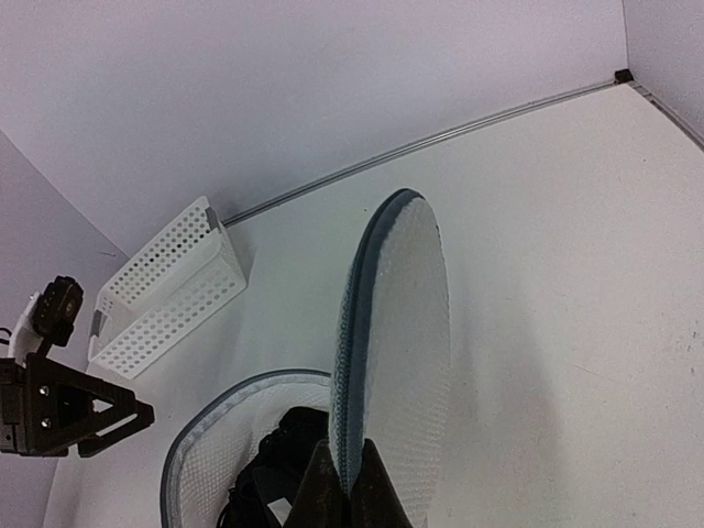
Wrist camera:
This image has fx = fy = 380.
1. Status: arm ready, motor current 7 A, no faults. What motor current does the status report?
The motor current is reported as 7 A.
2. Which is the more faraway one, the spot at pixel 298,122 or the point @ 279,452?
spot at pixel 298,122
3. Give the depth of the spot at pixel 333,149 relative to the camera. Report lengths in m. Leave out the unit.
0.635
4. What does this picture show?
A gripper holds up the flap of an open mesh container with dark fabric inside, on a white surface with a plastic basket and another gripper to the left.
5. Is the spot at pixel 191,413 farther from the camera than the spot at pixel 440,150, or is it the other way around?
spot at pixel 440,150
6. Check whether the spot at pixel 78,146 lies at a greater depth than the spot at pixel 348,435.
yes
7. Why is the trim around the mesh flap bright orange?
It's blue-grey, not orange.
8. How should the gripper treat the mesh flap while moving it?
Hold it by its edge and move it slowly so the thin mesh doesn't get pulled or torn.
